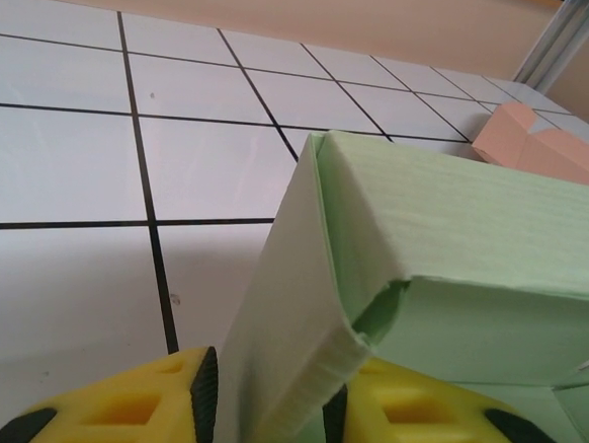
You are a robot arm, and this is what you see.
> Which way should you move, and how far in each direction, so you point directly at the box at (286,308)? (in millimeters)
right by 3 millimetres; up by 19 millimetres
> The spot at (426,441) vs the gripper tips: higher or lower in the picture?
lower
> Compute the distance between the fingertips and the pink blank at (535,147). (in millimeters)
roughly 398 millimetres
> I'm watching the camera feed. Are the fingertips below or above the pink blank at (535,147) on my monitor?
below
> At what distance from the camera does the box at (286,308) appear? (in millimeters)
roughly 83 millimetres
